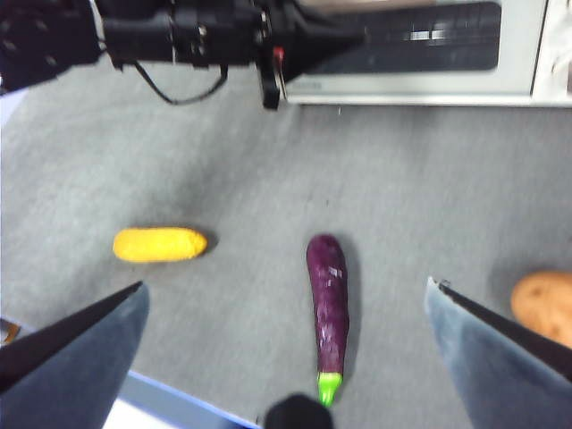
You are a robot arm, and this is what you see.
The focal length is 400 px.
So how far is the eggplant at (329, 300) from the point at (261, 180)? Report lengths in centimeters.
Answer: 21
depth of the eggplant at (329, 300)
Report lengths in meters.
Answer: 0.39
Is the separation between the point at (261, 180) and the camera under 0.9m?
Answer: yes
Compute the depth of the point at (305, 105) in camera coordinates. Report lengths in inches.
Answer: 22
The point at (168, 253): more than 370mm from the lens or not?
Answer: yes
